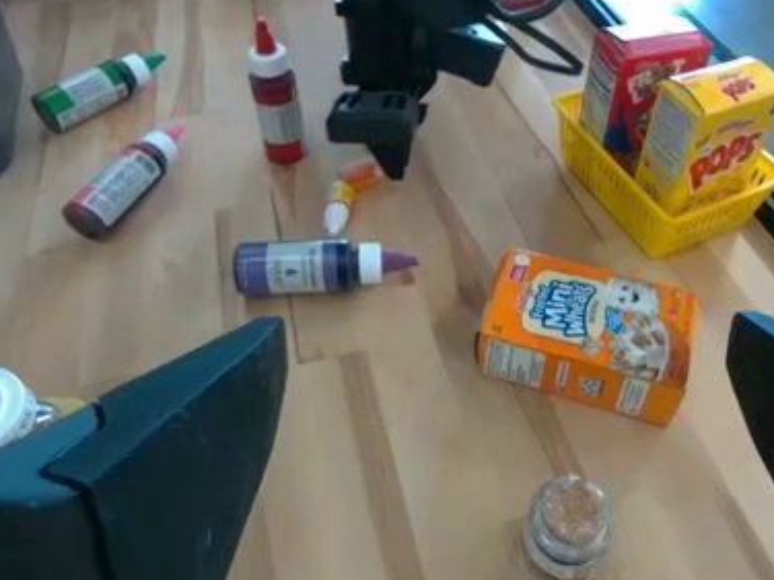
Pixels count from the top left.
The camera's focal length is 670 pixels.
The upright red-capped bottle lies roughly 436 millimetres from the fingertips.
